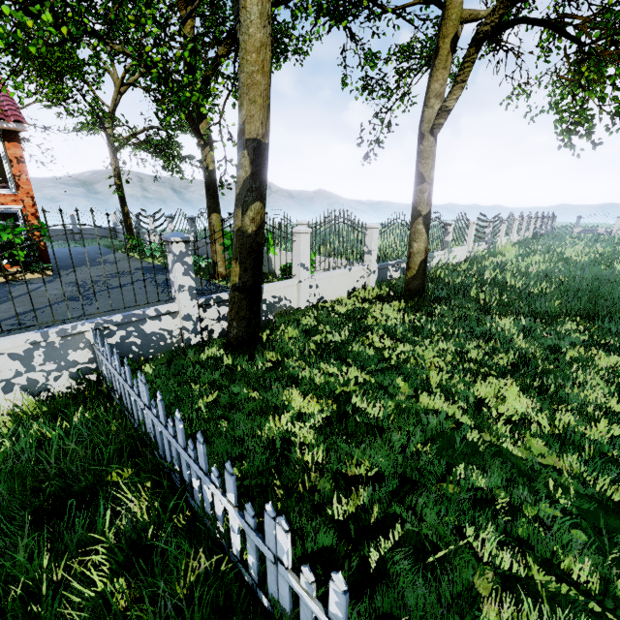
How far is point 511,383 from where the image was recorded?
4.83 metres

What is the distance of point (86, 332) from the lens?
17.1 feet

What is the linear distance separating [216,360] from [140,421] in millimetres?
2131

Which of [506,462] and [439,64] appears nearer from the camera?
[506,462]

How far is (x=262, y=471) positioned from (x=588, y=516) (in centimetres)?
335

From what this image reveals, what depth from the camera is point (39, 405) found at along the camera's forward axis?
4.65 m

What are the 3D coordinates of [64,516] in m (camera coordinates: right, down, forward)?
(-2.35, 1.98, 2.96)

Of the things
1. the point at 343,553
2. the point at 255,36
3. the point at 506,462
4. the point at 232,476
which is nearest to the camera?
the point at 232,476

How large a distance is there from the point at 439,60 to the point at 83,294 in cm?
1309

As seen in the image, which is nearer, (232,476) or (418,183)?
(232,476)

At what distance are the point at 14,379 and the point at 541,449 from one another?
24.7 ft

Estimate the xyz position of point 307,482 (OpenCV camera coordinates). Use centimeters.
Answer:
(-3, 191, 343)

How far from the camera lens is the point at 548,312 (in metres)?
8.32

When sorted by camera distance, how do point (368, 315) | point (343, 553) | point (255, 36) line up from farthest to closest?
point (368, 315) → point (255, 36) → point (343, 553)

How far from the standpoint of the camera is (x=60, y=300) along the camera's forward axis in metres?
10.6

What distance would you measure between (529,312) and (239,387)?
8.28 meters

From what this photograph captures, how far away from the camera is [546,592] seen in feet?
7.62

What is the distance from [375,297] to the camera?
9.59 m

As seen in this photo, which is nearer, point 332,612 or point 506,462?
point 332,612

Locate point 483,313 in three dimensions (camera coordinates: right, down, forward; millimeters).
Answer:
(4658, 91, 8305)

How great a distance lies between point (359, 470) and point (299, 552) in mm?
1232

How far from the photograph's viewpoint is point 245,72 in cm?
499

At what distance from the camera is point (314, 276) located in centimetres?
891
